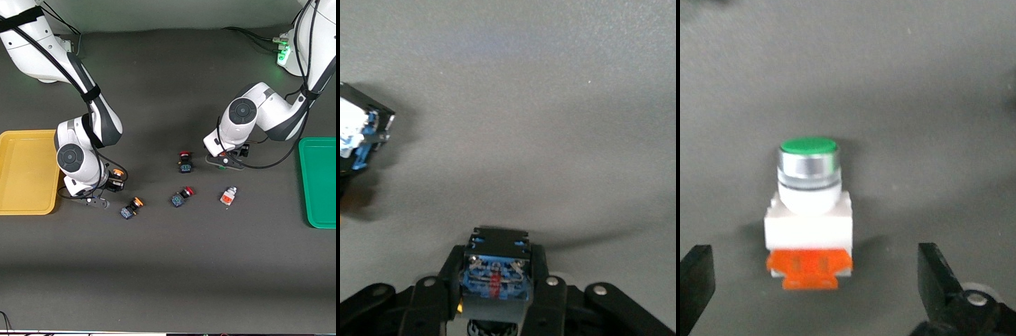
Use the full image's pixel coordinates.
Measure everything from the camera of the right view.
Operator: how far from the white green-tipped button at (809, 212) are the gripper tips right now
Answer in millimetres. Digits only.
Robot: 33
